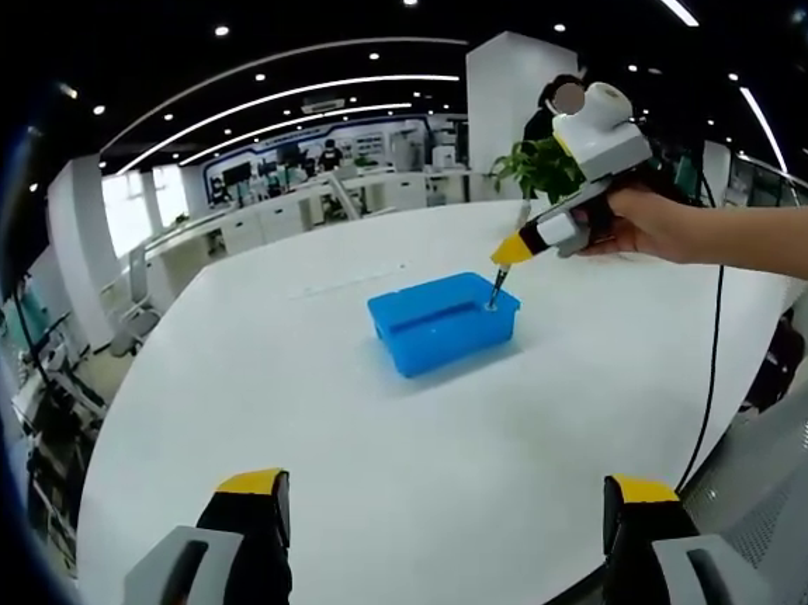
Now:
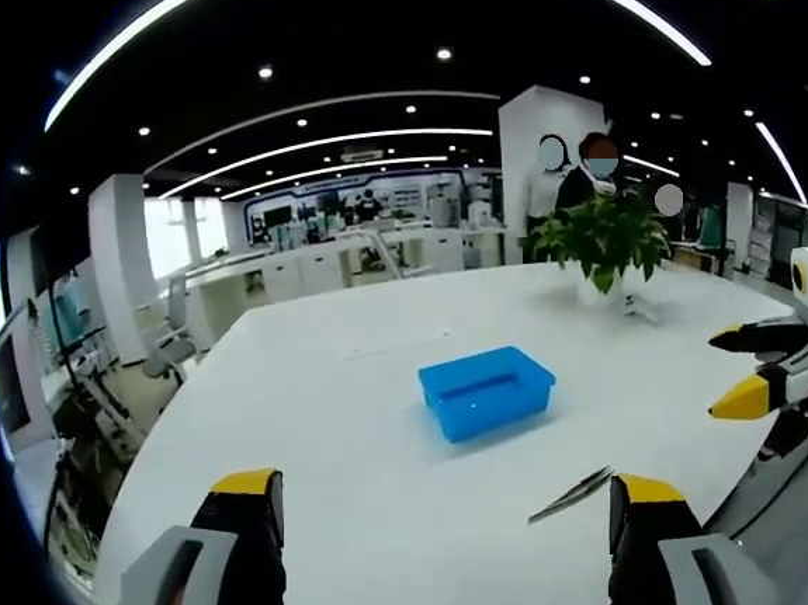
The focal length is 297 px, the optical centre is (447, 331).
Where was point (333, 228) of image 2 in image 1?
[294, 180]
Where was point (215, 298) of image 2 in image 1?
[178, 266]
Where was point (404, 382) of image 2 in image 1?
[356, 316]
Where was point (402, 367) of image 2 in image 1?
[355, 301]
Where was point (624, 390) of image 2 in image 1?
[597, 321]
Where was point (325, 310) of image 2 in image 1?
[280, 256]
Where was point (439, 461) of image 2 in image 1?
[393, 398]
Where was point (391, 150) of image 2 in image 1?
[353, 99]
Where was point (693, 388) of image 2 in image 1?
[672, 323]
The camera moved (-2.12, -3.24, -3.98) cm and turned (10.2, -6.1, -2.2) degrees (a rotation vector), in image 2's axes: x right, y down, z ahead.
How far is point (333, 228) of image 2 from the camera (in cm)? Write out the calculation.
Match in image 1: (294, 180)
Lens distortion: too large to triangulate
Estimated depth ≈ 469.1 cm
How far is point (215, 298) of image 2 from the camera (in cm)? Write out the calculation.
Match in image 1: (178, 266)
Lens distortion: too large to triangulate
Estimated depth ≈ 235.9 cm
